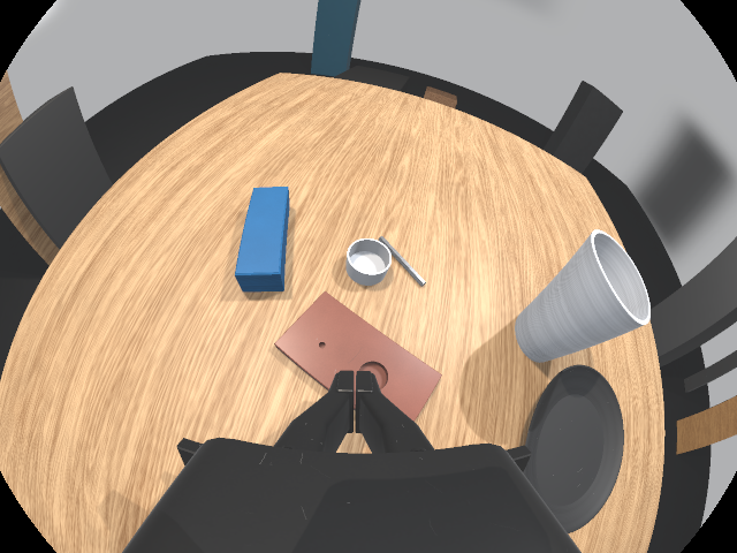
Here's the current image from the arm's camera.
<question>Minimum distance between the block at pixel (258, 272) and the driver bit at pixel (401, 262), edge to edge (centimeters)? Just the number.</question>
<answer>7.6</answer>
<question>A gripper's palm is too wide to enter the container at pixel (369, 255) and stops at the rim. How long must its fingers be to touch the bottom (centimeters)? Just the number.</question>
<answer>1.4</answer>
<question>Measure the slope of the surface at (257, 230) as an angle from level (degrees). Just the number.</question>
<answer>0</answer>
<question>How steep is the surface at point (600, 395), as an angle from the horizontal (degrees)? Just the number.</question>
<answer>26</answer>
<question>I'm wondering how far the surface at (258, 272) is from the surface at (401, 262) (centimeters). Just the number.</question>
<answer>11.0</answer>
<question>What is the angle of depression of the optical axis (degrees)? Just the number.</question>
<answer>56</answer>
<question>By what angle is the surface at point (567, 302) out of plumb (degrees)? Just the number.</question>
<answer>6</answer>
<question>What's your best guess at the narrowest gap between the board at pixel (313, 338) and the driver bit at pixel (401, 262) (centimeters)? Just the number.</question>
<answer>5.4</answer>
